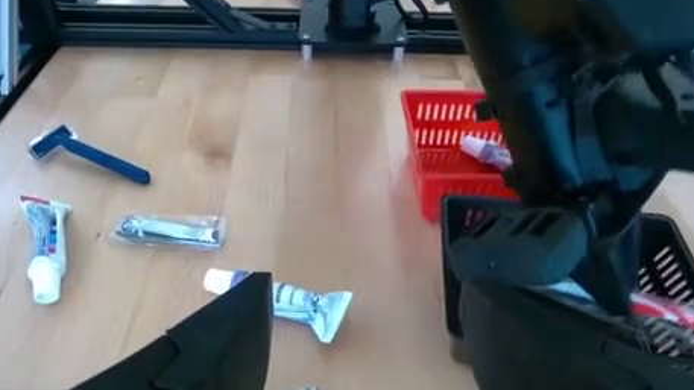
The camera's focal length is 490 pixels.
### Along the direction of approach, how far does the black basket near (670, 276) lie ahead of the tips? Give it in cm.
About 18.3 cm.

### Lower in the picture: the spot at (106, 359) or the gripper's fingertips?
In the picture, the spot at (106, 359) appears lower than the gripper's fingertips.

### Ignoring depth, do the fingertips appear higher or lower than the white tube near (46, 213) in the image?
The fingertips are lower in the image.

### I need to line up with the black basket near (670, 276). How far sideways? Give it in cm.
21.0 cm to the right, roughly.

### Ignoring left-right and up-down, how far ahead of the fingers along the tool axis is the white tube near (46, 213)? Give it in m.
Roughly 0.242 m ahead of the tips.

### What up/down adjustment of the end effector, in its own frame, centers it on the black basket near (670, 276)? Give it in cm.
It's 9.3 cm down.

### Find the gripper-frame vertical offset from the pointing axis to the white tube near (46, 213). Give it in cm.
It's 7.2 cm down.

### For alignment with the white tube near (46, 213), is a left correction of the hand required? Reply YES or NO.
YES.

